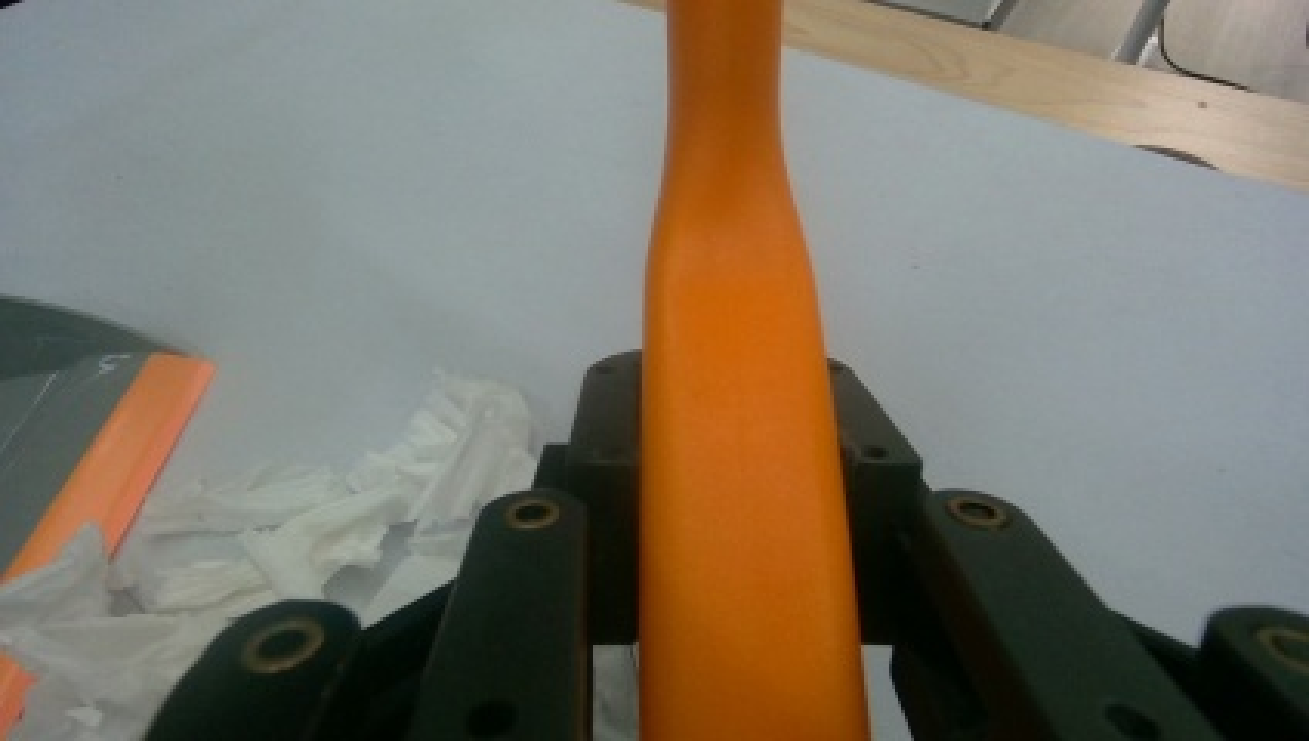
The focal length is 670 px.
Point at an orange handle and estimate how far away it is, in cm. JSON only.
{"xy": [751, 671], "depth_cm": 6.4}
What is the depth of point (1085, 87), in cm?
29.8
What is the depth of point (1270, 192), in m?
0.224
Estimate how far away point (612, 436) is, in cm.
8.4
